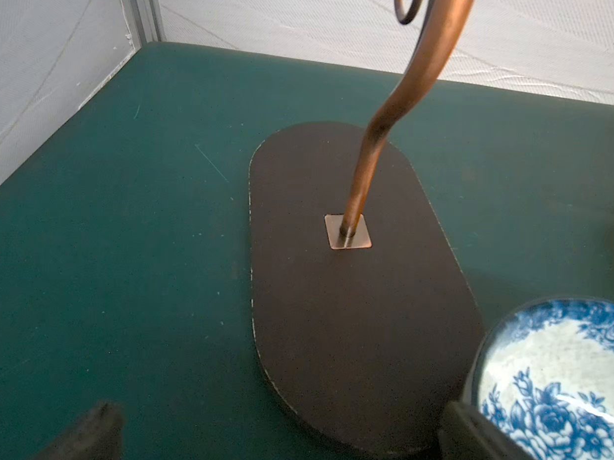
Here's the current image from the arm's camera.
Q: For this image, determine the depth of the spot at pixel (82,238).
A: The depth is 20.5 cm.
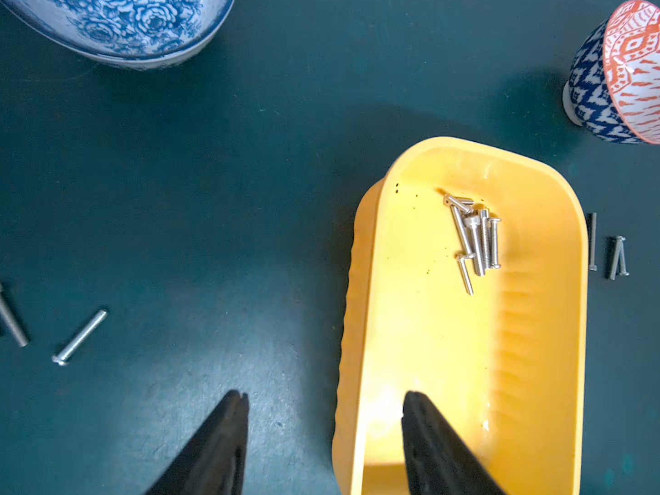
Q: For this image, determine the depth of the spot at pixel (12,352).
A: The depth is 16.6 cm.
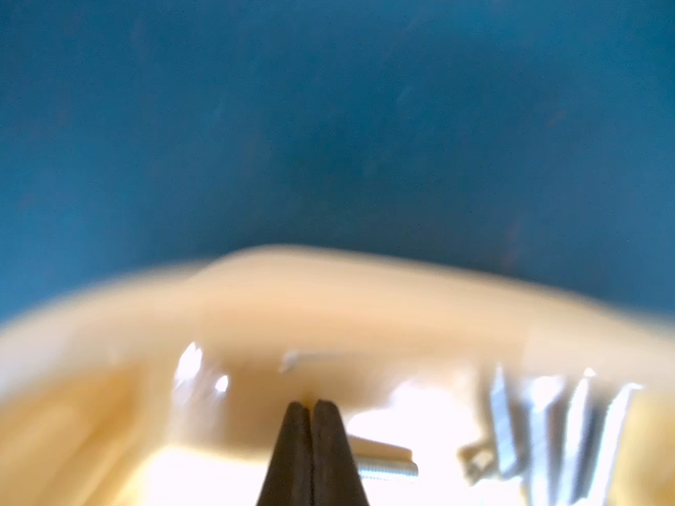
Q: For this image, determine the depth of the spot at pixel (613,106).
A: The depth is 9.0 cm.
